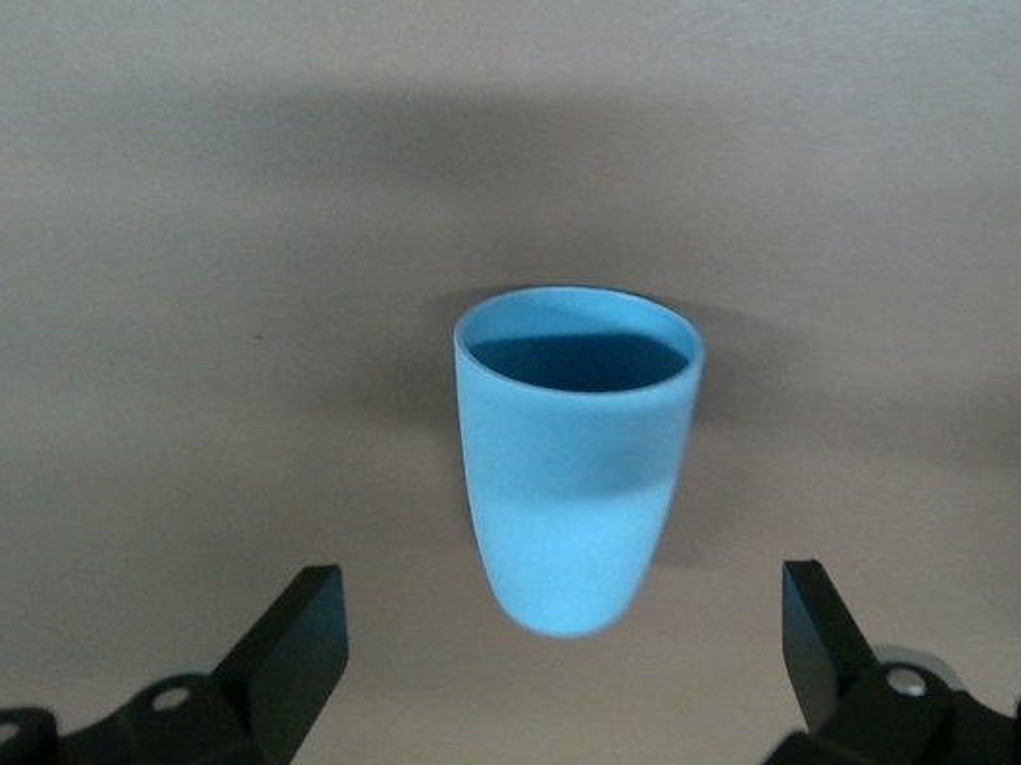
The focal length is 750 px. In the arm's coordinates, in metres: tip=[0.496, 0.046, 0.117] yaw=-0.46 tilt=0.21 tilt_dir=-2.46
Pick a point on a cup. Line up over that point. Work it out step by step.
Cup: at (575, 460)
Going straight down, the gripper lands at: (593, 446)
Offset right in the picture ≈ -0.005 m
Offset up in the picture ≈ -0.005 m
Picture right, in the arm's axes = (cos(yaw), sin(yaw)) = (cos(-0.46), sin(-0.46)) = (0.896, -0.444)
Picture up, in the arm's axes = (-sin(yaw), cos(yaw)) = (0.444, 0.896)
Move = offset right * picture right + offset up * picture up = -0.005 * (0.896, -0.444) + (-0.005) * (0.444, 0.896) = (-0.007, -0.002) m
New position = tip + move = (0.496, 0.046) + (-0.007, -0.002) = (0.489, 0.044) m
Distance to move = sqrt((-0.007)^2 + (-0.002)^2) = 0.007 m
Already lined up (within 0.02 m)? 0.007 < 0.02, so yes
